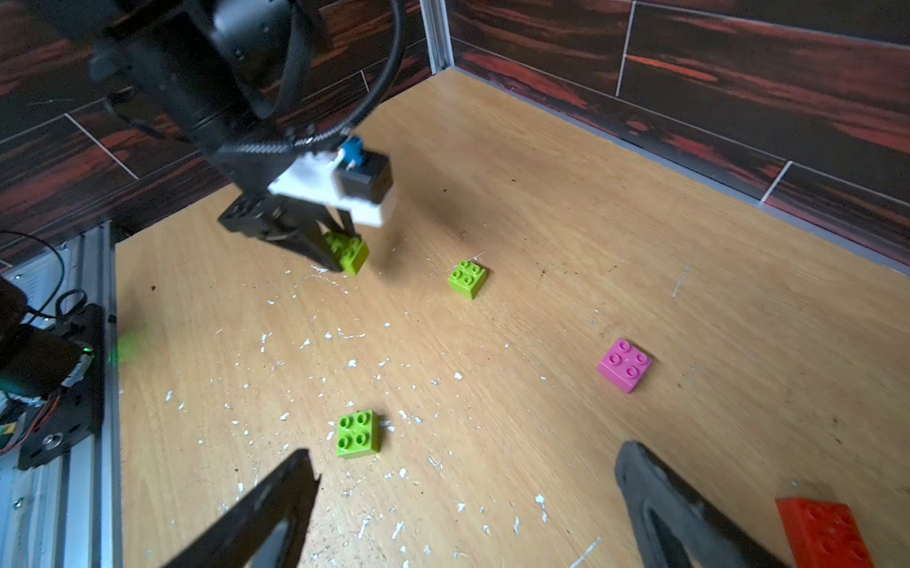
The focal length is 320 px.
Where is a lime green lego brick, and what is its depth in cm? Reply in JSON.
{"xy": [349, 247], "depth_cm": 33.8}
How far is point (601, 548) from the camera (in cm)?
22.9
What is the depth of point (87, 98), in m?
0.481
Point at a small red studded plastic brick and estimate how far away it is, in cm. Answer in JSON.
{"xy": [820, 525], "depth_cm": 20.5}
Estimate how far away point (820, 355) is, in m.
0.279
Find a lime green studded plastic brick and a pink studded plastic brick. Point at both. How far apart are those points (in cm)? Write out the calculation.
Lime green studded plastic brick: at (358, 427), depth ≈ 28.6 cm
Pink studded plastic brick: at (623, 365), depth ≈ 27.9 cm
Gap in the image plane ≈ 24.1 cm
Depth gap = 28.6 − 27.9 = 0.7 cm
Total distance = √(gap in the image plane² + depth gap²) = √(24.1² + 0.7²) = 24.1 cm
